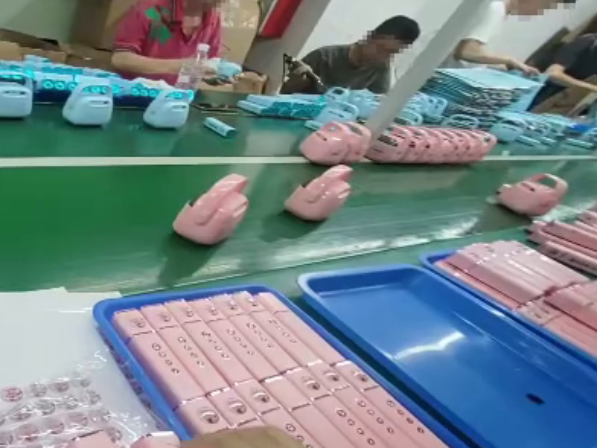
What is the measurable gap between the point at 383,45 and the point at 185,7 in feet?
3.755

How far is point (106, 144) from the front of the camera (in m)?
1.163

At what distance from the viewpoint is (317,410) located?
17.57 inches

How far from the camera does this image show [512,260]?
95.0 cm

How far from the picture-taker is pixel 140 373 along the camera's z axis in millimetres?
375

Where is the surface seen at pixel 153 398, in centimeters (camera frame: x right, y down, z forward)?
(-10.6, 18.5, 36.5)

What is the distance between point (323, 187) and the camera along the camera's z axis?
0.893 meters

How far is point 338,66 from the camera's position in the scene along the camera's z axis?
265.2 centimetres

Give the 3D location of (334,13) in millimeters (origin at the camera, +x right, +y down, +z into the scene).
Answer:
(181, -1792, 3547)

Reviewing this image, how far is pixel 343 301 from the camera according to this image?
74.9 centimetres

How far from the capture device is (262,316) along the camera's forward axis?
0.539 metres

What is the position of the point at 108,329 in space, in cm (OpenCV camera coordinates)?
(-15.8, 12.6, 39.8)

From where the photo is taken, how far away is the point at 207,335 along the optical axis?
1.510 feet
